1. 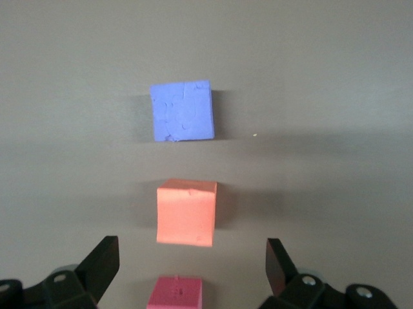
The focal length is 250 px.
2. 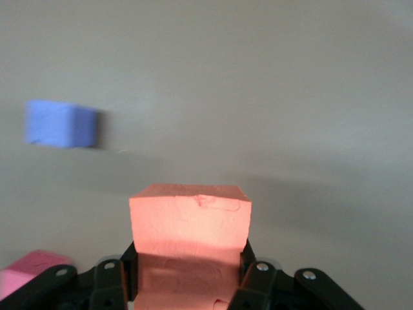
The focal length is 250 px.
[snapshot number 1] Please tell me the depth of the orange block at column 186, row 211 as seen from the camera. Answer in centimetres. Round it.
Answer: 27
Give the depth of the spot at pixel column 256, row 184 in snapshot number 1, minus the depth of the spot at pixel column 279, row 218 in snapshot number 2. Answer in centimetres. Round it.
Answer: -6
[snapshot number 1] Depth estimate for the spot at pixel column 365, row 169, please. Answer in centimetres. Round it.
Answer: 31
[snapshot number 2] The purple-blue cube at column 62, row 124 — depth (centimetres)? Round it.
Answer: 33
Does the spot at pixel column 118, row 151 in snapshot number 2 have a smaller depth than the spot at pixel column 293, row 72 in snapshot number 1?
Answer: No.
